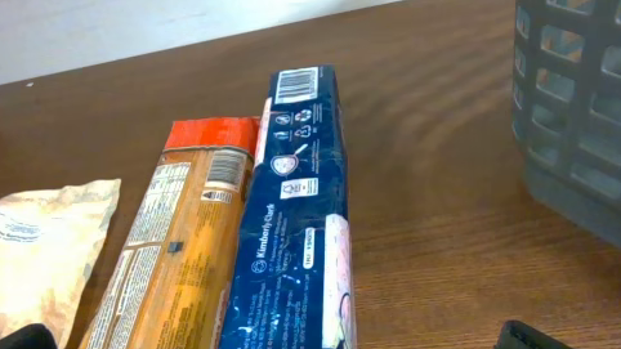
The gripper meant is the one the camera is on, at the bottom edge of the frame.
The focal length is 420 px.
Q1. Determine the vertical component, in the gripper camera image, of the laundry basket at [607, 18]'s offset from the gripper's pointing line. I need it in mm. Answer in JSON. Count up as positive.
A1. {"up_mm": 64}

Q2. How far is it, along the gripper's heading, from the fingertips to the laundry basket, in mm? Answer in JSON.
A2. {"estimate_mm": 119}

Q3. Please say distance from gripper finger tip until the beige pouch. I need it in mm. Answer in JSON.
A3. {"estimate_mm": 308}

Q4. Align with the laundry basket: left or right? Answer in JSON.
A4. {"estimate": "right"}

